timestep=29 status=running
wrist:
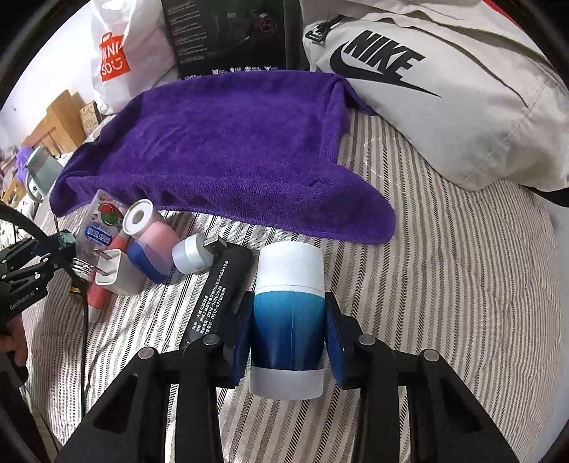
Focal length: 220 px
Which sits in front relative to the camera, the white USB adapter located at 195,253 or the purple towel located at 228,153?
The white USB adapter.

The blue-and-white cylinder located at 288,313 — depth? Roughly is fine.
0.09m.

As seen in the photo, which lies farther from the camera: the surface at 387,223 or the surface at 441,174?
The surface at 441,174.

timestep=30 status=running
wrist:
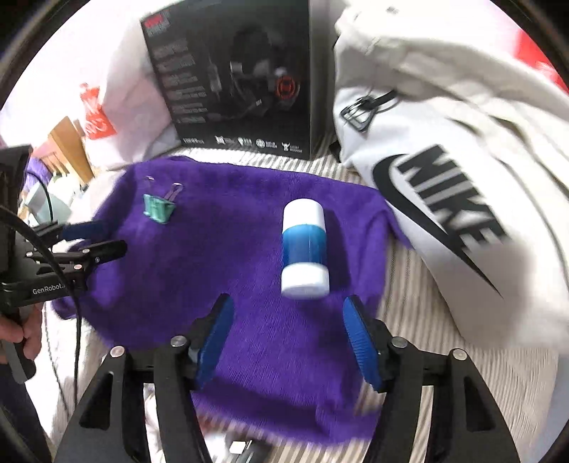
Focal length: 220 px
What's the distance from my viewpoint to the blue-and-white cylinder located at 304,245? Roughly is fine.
0.16m.

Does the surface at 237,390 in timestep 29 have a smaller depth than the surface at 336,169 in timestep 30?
Yes.

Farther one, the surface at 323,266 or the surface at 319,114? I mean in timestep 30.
The surface at 319,114.

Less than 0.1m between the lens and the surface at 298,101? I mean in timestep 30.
No.

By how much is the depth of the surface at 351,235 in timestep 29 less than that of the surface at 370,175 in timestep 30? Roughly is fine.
0.05m.

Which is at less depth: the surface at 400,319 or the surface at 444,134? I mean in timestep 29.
The surface at 400,319.

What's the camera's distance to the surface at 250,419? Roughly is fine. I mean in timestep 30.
0.12m.

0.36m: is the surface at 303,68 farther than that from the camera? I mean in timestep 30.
No.

